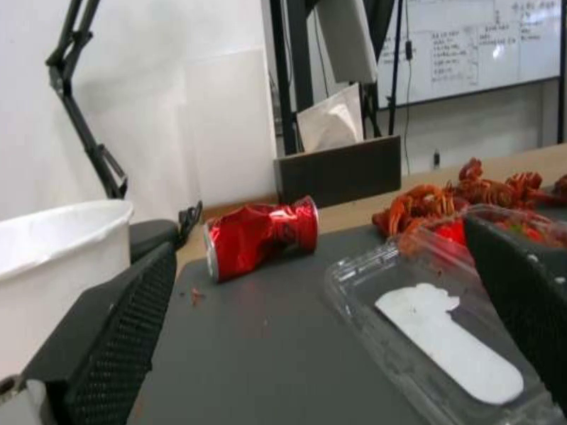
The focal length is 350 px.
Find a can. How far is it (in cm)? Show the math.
Location: (260, 234)
Opposite edges: (207, 253), (318, 215)
Size in the image = √((318 − 207)² + (253 − 215)²) = 117 px
Real size ≈ 13.8 cm
Depth = focal length × real size / size in the image = 350 × 13.8 / 117 = 41.3 cm
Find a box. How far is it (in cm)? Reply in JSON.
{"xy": [438, 336], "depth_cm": 25.3}
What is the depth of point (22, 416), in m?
0.062
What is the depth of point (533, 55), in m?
2.556
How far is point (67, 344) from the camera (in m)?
0.075
